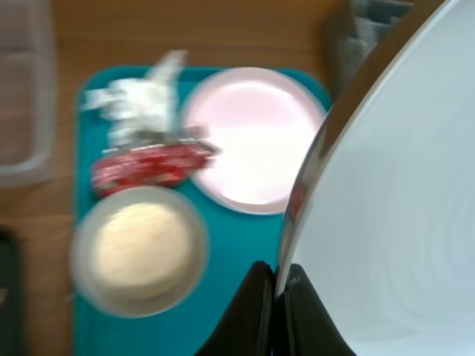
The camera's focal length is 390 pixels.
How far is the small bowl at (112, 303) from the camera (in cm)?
36.4
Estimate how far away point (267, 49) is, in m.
0.54
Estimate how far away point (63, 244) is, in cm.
39.1
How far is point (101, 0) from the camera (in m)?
0.49
